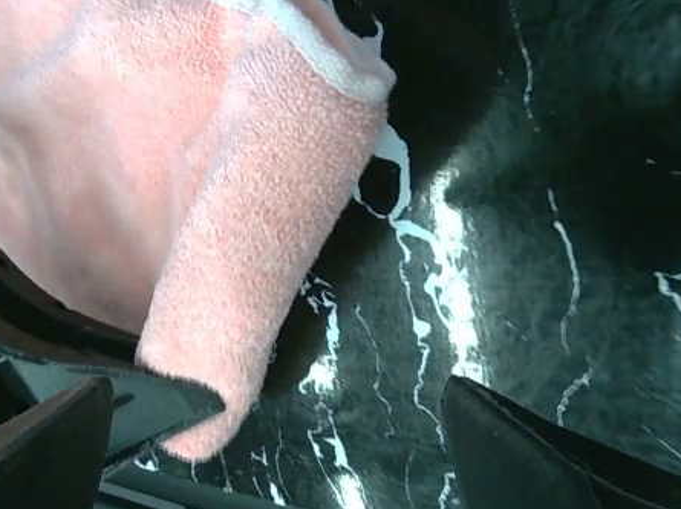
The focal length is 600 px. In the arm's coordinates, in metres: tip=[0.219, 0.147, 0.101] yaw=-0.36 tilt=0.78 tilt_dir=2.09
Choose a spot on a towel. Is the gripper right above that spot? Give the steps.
Towel: pixel (156, 127)
Where the gripper would land: (429, 284)
Error right in the picture ≈ -0.120 m
Error up in the picture ≈ 0.049 m
Picture right, in the arm's axes = (cos(yaw), sin(yaw)) = (cos(-0.36), sin(-0.36)) = (0.936, -0.352)
Picture up, in the arm's axes = (-sin(yaw), cos(yaw)) = (0.352, 0.936)
Move = error right × picture right + error up × picture up = -0.120 × (0.936, -0.352) + 0.049 × (0.352, 0.936) = (-0.095, 0.088) m
Target = tip + move = (0.219, 0.147) + (-0.095, 0.088) = (0.124, 0.235) m
Distance to move = √((-0.095)² + 0.088²) = 0.129 m
Lined up (within 0.02 m)? 0.129 ≥ 0.02, so no
